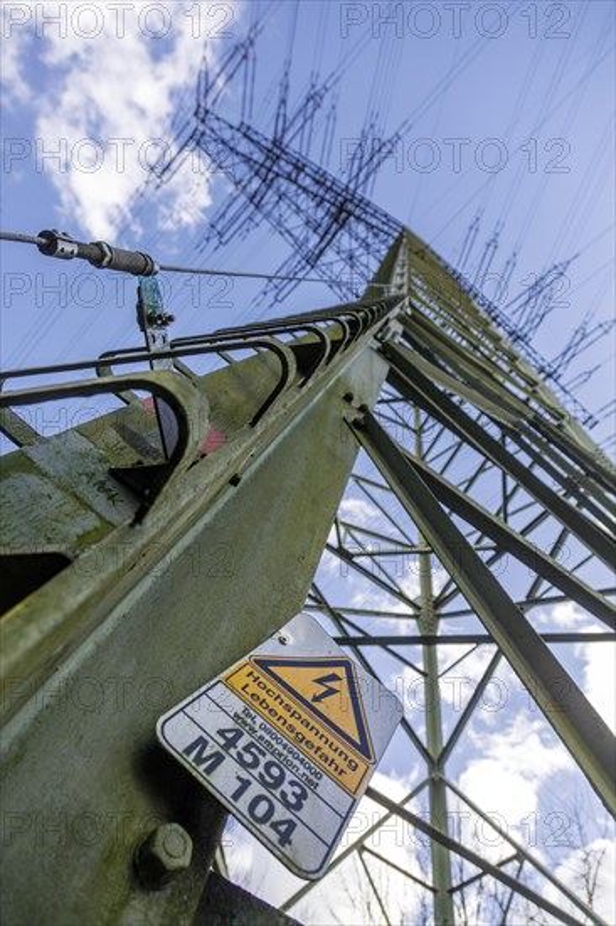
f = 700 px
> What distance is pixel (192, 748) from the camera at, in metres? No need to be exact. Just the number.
0.63
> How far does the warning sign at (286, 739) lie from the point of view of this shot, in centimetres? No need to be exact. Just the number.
69
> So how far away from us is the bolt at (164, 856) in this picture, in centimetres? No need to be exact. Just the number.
56
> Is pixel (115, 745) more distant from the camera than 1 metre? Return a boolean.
false
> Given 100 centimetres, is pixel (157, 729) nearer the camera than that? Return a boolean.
true
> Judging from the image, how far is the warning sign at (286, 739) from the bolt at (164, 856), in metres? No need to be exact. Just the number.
0.17
